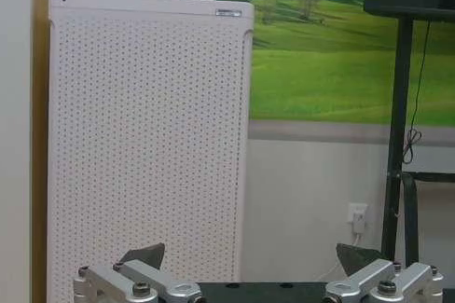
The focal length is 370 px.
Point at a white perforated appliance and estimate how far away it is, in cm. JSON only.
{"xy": [148, 162], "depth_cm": 102.1}
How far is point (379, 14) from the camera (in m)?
1.28
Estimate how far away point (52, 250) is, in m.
1.04
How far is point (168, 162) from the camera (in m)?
1.02
